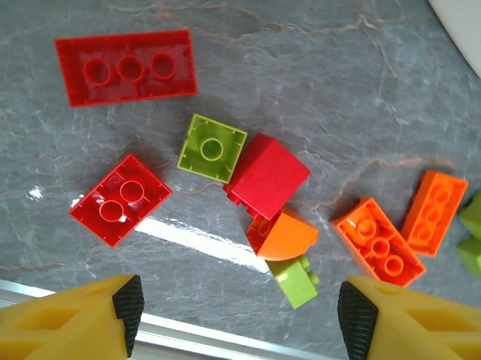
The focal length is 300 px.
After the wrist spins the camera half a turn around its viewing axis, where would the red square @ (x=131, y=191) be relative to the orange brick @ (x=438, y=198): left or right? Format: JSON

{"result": "right"}

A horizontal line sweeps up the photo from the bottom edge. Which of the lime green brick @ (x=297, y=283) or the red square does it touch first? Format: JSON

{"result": "the lime green brick"}

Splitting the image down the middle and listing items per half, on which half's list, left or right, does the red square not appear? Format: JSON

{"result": "right"}

